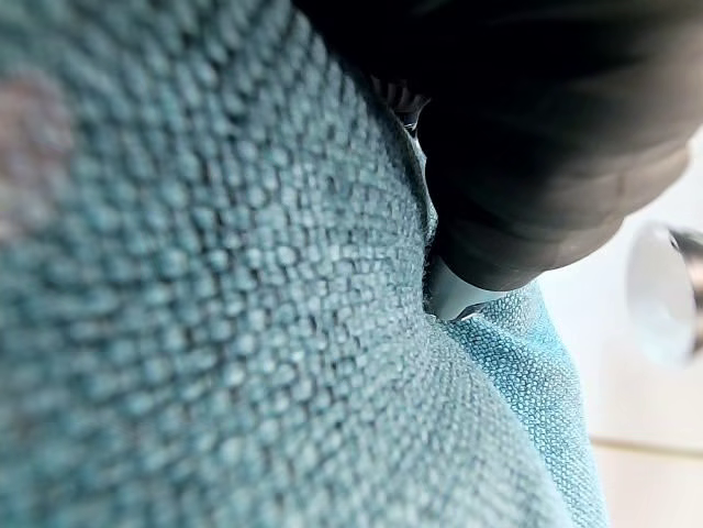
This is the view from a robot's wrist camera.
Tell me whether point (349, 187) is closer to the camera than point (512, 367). yes
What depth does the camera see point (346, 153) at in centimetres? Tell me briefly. The camera sees point (346, 153) at a depth of 5.9 cm.
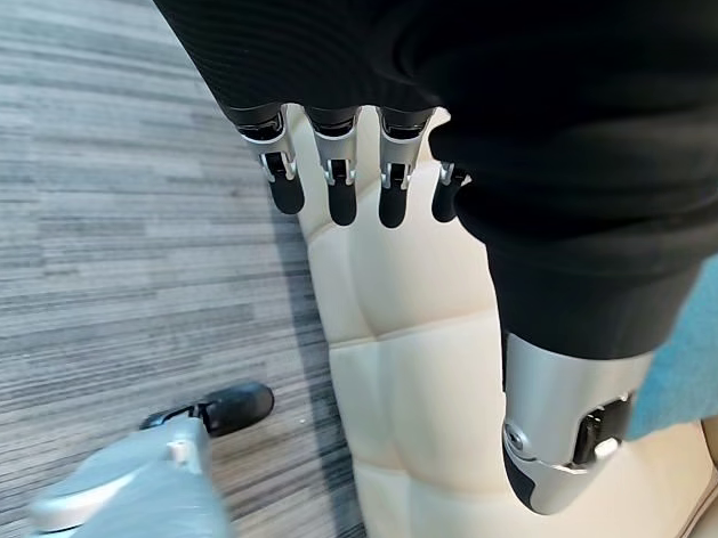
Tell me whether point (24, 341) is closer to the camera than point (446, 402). no
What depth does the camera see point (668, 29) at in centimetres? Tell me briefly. The camera sees point (668, 29) at a depth of 3.7 cm.
